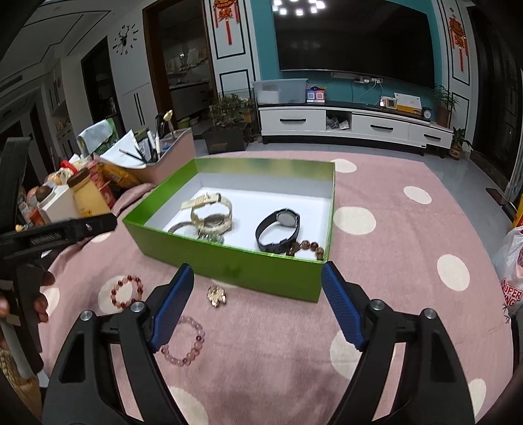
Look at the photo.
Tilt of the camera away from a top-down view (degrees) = 52 deg
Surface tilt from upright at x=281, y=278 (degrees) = 0 deg
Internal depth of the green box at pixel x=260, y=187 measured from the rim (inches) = 2.8 inches
